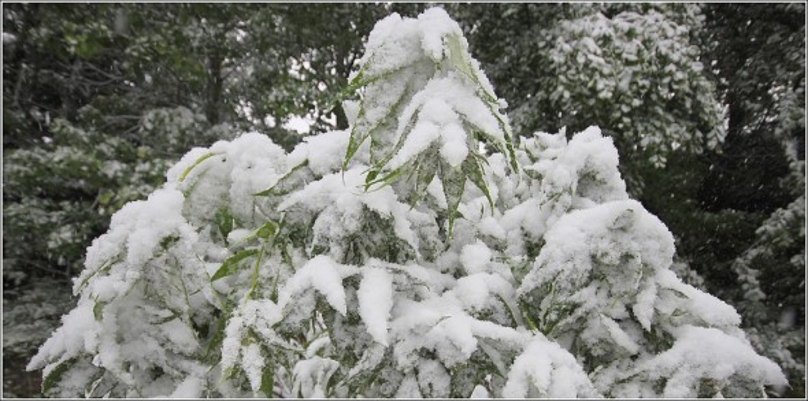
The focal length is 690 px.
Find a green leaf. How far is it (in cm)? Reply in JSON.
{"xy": [452, 190], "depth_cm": 99.0}
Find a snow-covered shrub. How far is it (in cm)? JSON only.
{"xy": [396, 260], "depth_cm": 113.7}
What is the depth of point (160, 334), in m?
1.191
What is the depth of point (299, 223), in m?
1.118
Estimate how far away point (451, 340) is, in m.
1.009
